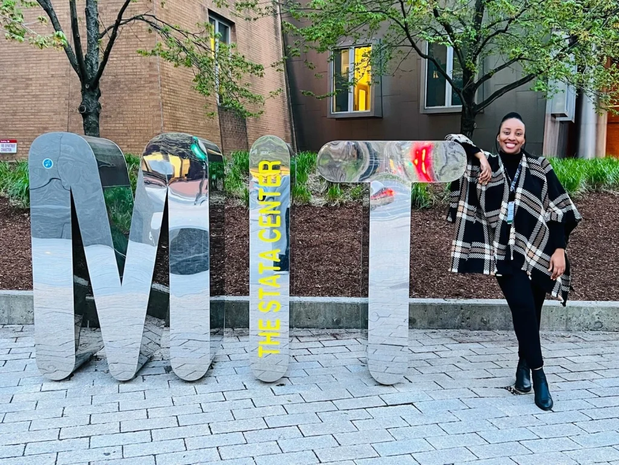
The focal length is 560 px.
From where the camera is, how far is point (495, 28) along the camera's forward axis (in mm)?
9953

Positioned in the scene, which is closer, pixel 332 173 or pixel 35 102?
pixel 332 173

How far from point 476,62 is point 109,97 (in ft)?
25.2

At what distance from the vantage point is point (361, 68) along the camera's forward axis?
12.3 meters

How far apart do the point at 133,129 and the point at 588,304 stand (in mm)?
9927

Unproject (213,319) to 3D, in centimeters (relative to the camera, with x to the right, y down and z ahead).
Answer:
(-73, 66, 425)

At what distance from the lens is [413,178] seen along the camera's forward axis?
3.85m

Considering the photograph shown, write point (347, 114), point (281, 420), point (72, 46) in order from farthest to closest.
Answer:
1. point (347, 114)
2. point (72, 46)
3. point (281, 420)

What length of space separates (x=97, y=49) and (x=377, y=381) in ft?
22.0

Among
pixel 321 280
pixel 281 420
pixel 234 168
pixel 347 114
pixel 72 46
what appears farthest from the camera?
pixel 347 114

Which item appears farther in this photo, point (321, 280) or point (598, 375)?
point (321, 280)

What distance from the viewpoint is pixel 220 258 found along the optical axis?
4414mm

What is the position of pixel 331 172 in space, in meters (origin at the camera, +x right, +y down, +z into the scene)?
(0.15, -0.41, 3.84)

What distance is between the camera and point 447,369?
13.9 feet

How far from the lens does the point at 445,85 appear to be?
14.5m

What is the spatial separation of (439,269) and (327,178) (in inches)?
116

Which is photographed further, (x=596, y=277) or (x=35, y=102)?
(x=35, y=102)

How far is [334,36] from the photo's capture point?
375 inches

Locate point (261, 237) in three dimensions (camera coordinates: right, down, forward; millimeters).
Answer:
(-331, 31, 3867)

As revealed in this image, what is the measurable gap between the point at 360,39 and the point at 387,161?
1218cm

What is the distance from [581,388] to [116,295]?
3.30m

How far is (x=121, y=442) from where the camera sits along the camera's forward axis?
3.09 metres

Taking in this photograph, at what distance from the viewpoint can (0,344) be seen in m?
4.71
